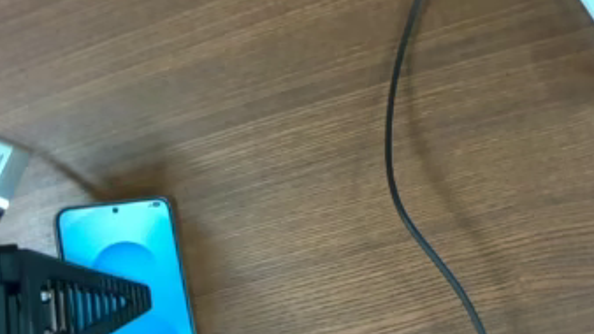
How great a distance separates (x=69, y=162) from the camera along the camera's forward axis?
406 millimetres

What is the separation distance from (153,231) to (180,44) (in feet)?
0.430

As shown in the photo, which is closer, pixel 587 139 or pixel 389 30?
pixel 587 139

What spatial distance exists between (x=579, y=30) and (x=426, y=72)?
0.315 ft

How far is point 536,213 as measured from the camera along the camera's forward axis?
325mm

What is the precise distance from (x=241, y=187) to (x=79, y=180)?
117 millimetres

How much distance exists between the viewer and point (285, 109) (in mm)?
374

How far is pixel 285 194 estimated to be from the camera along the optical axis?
0.364 meters

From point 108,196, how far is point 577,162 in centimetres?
30.1

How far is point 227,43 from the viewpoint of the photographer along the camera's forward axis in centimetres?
39.3

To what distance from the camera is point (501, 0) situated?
35.2 cm

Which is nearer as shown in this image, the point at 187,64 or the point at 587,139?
the point at 587,139

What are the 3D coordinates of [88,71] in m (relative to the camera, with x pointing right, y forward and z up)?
(-0.148, 0.416, 0.069)

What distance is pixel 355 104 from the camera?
14.31 inches

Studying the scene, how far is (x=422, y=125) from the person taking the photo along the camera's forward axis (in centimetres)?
35.1

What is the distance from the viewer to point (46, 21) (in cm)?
43.2

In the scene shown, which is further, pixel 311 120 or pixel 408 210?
pixel 311 120

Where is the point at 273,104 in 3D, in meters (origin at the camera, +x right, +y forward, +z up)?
(-0.015, 0.377, 0.041)

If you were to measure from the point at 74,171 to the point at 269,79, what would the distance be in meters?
0.150

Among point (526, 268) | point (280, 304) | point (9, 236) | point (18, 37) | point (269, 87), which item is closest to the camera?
point (526, 268)

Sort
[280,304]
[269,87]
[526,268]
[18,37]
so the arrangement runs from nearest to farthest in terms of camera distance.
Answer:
[526,268], [280,304], [269,87], [18,37]

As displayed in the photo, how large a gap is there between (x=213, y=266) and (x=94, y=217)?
0.260 ft

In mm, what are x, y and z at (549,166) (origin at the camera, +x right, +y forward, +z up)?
(150, 328, 0)
